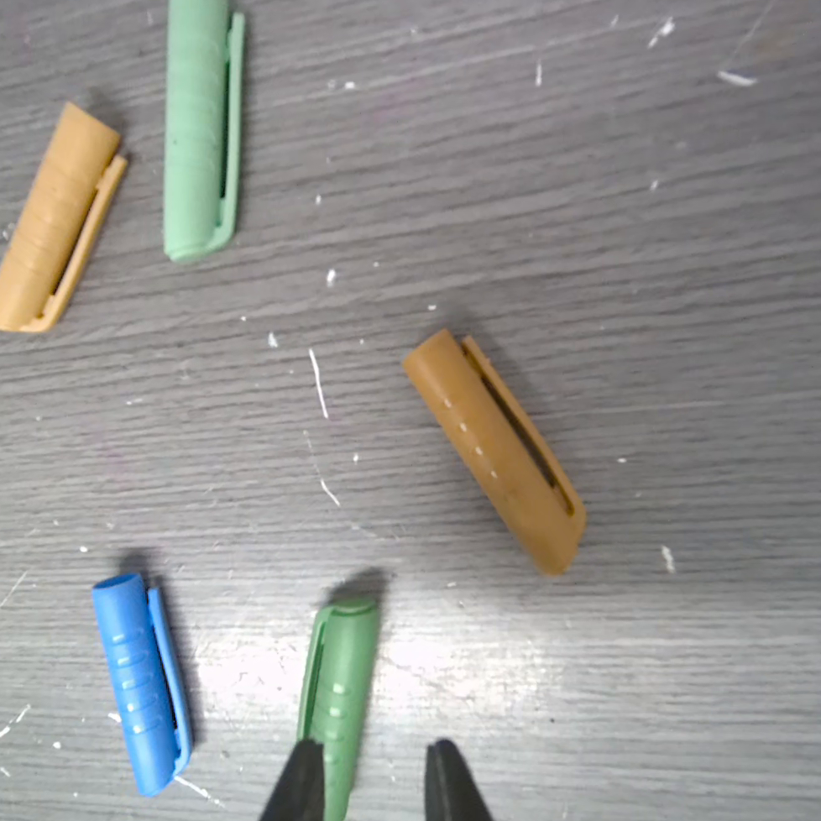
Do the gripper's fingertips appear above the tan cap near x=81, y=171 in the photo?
nope
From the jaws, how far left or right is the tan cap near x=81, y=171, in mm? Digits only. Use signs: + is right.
-72
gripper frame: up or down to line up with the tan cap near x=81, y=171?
up
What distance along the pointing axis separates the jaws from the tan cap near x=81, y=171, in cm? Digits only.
9.4
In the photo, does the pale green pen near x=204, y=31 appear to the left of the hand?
yep
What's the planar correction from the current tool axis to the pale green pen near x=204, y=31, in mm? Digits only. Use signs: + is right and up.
(-38, 109)
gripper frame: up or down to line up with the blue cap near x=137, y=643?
down
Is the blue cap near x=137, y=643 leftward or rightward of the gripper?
left
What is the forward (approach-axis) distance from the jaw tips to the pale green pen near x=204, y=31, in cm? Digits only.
9.5
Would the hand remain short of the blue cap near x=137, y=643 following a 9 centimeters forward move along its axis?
nope
